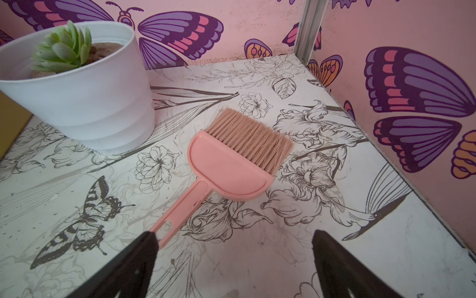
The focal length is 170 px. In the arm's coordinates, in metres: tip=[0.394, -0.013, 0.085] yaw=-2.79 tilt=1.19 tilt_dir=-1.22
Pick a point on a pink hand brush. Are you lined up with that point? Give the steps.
Pink hand brush: pixel (237, 153)
Where the gripper would land if lowered straight down: (235, 266)
Error right in the picture: about 0.002 m
Error up in the picture: about 0.112 m
Picture right, in the arm's axes = (cos(yaw), sin(yaw)) = (cos(-2.79), sin(-2.79)) = (-0.939, -0.344)
Picture up, in the arm's axes = (-sin(yaw), cos(yaw)) = (0.344, -0.939)
Move = error right * picture right + error up * picture up = 0.002 * (-0.939, -0.344) + 0.112 * (0.344, -0.939) = (0.037, -0.106) m
Goal = tip + move = (0.394, -0.013) + (0.037, -0.106) = (0.431, -0.119) m
Length of the move = sqrt(0.037^2 + (-0.106)^2) = 0.112 m
Lined up (within 0.02 m)? 0.112 >= 0.02, so no
